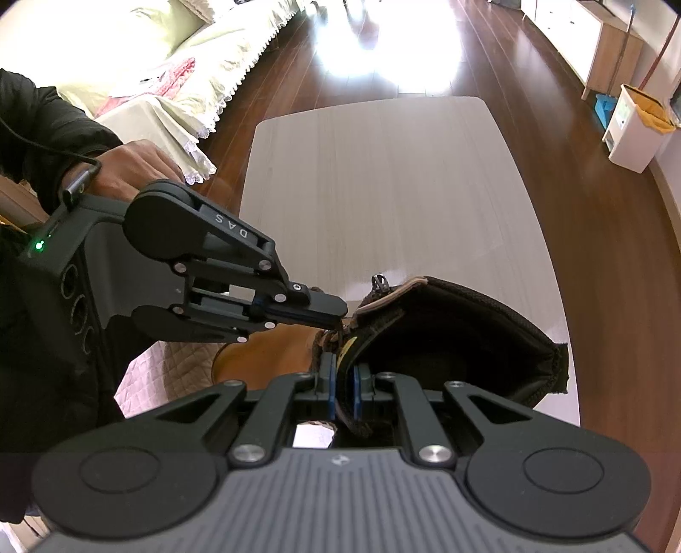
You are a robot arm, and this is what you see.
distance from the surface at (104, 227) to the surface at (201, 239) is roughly 2.4 inches
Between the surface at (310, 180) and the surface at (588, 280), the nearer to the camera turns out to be the surface at (310, 180).
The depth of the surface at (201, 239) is 6.3 inches.
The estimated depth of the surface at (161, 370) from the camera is 26.4 inches.
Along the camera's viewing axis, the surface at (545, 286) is 13.1 inches out.
